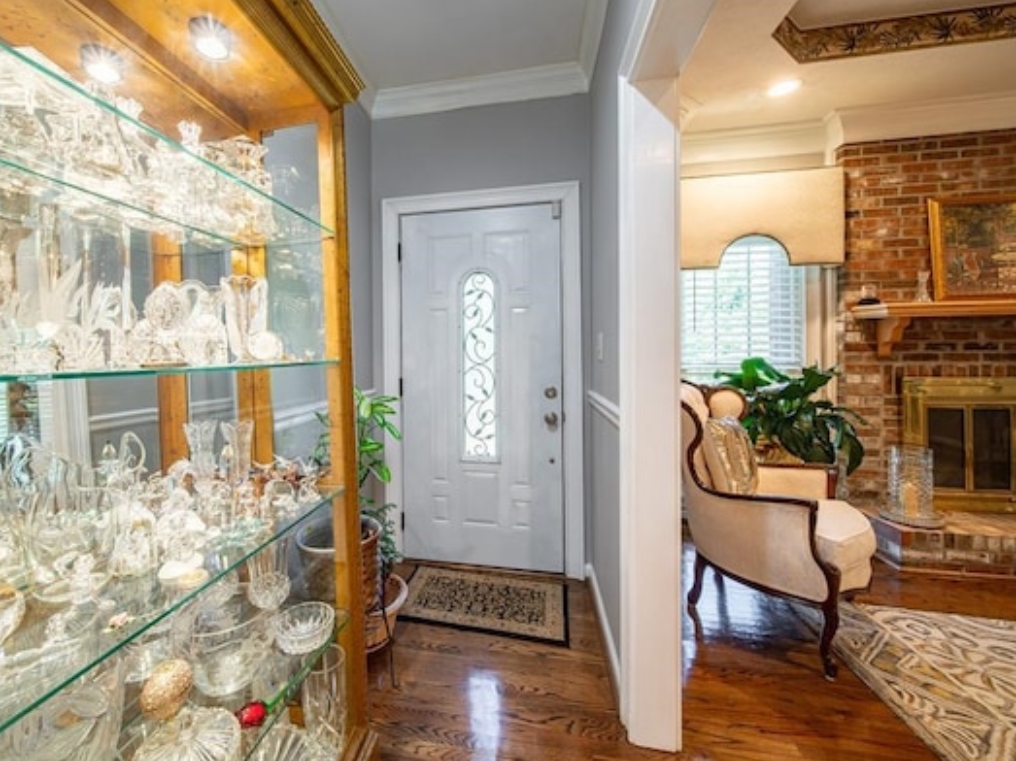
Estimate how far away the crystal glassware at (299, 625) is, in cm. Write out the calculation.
Opposite edges: (271, 628), (333, 628)
Real size ≈ 16.7 cm
Apparent size = 333 − 271 = 62 px
Focal length ≈ 450 px
Depth = focal length × real size ÷ apparent size = 450 × 16.7 ÷ 62 = 121.2 cm
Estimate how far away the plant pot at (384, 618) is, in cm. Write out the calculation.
Opposite edges: (397, 574), (369, 654)
Real size ≈ 35.4 cm
Apparent size = √((397 − 369)² + (654 − 574)²) = 85 px
Depth = focal length × real size ÷ apparent size = 450 × 35.4 ÷ 85 = 187.4 cm
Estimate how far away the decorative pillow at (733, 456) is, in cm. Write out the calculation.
Opposite edges: (719, 418), (741, 494)
Real size ≈ 37.2 cm
Apparent size = √((741 − 719)² + (494 − 418)²) = 79 px
Depth = focal length × real size ÷ apparent size = 450 × 37.2 ÷ 79 = 211.9 cm
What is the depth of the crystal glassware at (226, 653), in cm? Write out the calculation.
Opposite edges: (251, 605), (197, 691)
Real size ≈ 24.4 cm
Apparent size = √((251 − 197)² + (691 − 605)²) = 102 px
Depth = focal length × real size ÷ apparent size = 450 × 24.4 ÷ 102 = 107.6 cm
